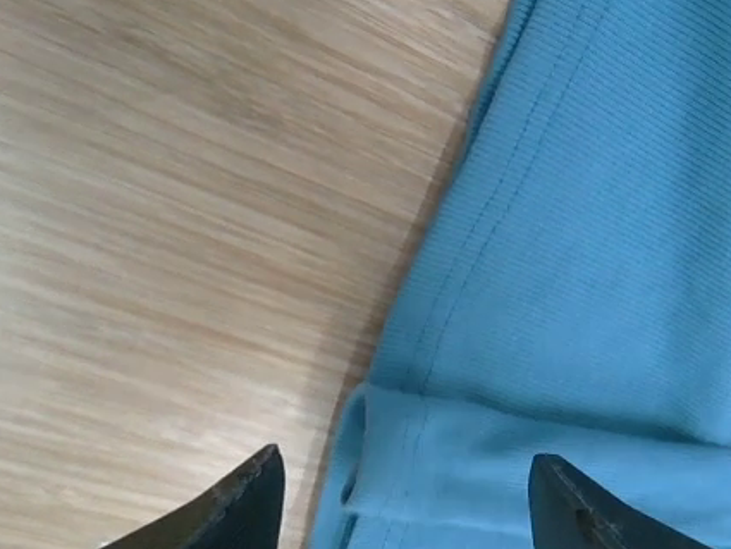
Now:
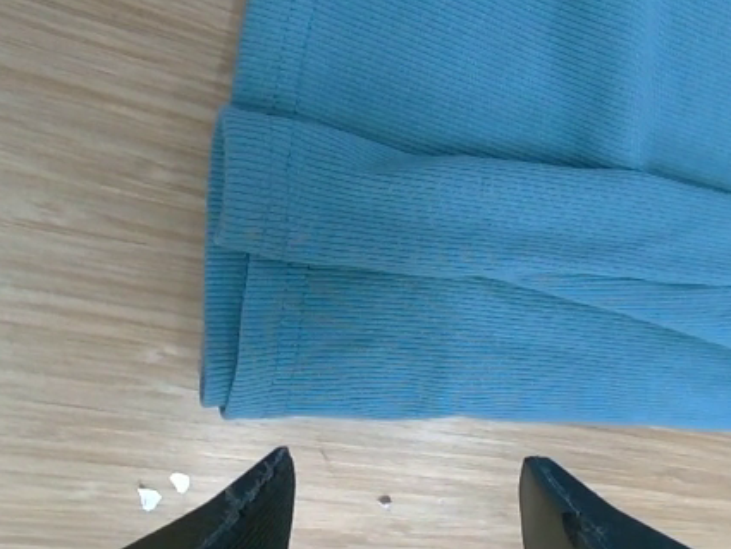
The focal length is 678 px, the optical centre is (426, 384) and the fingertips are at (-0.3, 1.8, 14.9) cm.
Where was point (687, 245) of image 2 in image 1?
out of view
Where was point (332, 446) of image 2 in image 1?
out of view
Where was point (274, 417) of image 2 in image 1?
out of view
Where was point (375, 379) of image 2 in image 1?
out of view
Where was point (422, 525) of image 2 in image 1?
out of view
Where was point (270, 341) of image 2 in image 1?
out of view
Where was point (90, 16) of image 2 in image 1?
[260, 282]
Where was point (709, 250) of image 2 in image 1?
out of view
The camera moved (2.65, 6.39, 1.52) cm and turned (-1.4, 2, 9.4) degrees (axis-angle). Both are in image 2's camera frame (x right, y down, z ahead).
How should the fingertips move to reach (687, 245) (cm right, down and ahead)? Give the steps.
Match in image 1: out of view, so can't triangulate
Estimated depth ≈ 21.0 cm
Right of the camera = (x - centre x) * depth / focal length = (687 - 426) * 21.0 / 678 = 8.1 cm
Down from the camera = (y - centre y) * depth / focal length = (245 - 384) * 21.0 / 678 = -4.3 cm
From the fingertips = (right, down, depth) - fingertips = (8.1, -4.3, 21.0) - (-0.3, 1.8, 14.9) = (8.4, -6.1, 6.1) cm
Would the fingertips close on that exact spot? no
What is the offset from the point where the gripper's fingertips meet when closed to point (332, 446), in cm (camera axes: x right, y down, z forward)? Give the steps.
Match in image 1: out of view, so can't triangulate
Estimated depth ≈ 21.5 cm
Right of the camera = (x - centre x) * depth / focal length = (332 - 426) * 21.5 / 678 = -3.0 cm
Down from the camera = (y - centre y) * depth / focal length = (446 - 384) * 21.5 / 678 = 2.0 cm
From the fingertips = (right, down, depth) - fingertips = (-3.0, 2.0, 21.5) - (-0.3, 1.8, 14.9) = (-2.7, 0.2, 6.6) cm
Would the fingertips close on that exact spot? no
